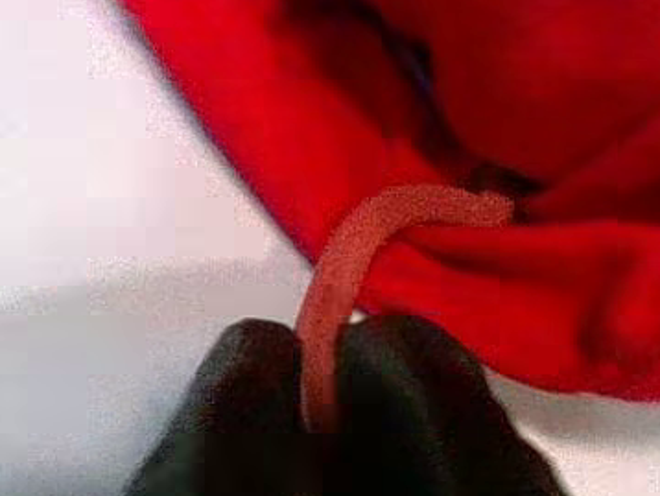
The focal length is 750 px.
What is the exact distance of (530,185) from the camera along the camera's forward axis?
0.117 meters

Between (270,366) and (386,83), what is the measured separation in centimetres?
6.5

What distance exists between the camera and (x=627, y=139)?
9.9 cm

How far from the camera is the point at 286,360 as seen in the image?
8.6 centimetres

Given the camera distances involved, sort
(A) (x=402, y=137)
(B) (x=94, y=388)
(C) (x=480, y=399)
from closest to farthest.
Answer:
(C) (x=480, y=399), (B) (x=94, y=388), (A) (x=402, y=137)

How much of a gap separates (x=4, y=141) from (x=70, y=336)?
0.031 meters

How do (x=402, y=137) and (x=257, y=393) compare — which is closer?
(x=257, y=393)

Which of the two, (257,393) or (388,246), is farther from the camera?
(388,246)

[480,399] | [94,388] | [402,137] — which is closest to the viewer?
[480,399]

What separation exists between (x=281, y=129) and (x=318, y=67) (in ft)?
0.053

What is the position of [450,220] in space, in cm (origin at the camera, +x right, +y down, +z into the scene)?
(1.9, -0.4, 11.7)

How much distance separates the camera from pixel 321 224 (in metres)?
0.115

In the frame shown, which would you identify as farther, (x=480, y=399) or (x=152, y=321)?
(x=152, y=321)

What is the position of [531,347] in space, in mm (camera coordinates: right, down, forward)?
(29, 14, 109)

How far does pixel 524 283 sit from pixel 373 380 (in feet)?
0.134

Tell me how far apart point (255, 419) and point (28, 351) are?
0.133 feet

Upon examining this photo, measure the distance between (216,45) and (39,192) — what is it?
3.9 centimetres

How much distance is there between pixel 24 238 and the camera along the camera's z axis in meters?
0.101

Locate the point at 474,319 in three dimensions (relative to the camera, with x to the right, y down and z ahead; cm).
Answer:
(2.1, 1.1, 11.0)

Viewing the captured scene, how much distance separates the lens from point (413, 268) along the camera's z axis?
0.376 ft

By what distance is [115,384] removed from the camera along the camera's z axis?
0.097 metres

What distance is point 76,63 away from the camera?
11.4 centimetres

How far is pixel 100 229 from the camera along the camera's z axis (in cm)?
10.5
